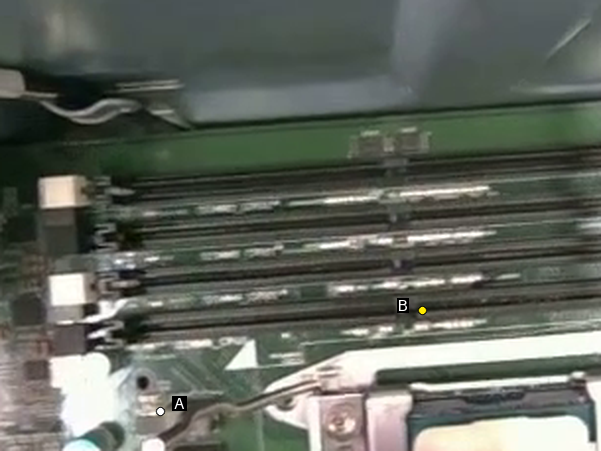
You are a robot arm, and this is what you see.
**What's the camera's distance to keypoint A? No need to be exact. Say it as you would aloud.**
eighteen centimetres

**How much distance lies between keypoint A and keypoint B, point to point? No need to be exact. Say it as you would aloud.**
six centimetres

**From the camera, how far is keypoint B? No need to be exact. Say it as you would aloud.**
eighteen centimetres

